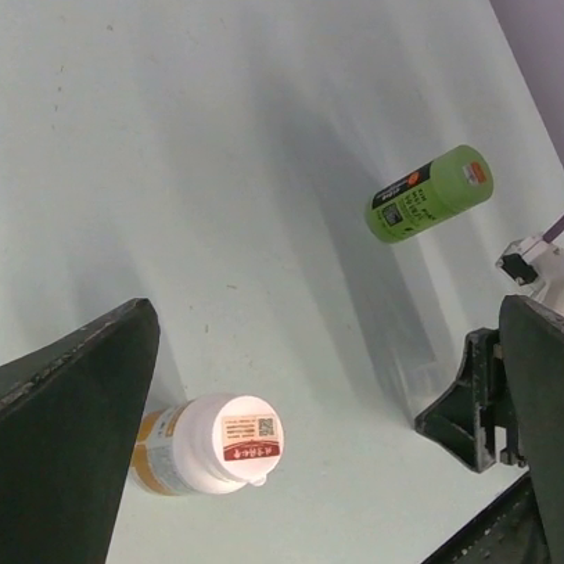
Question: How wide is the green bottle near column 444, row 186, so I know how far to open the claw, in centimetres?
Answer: 5 cm wide.

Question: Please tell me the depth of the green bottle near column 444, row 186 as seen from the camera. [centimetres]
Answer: It's about 47 cm away.

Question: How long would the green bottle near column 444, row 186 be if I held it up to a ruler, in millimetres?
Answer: 116 mm.

